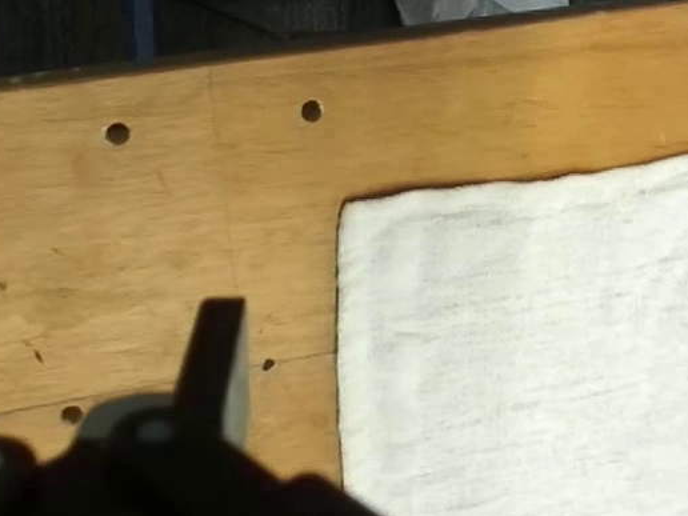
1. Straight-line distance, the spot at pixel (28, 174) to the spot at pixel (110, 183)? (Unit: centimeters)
3.2 cm
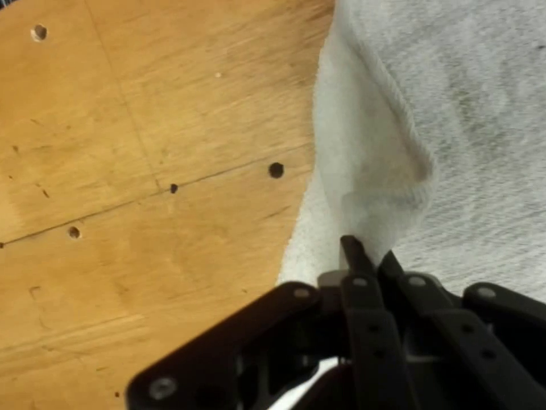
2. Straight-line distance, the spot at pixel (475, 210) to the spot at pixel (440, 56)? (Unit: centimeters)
8.0 cm
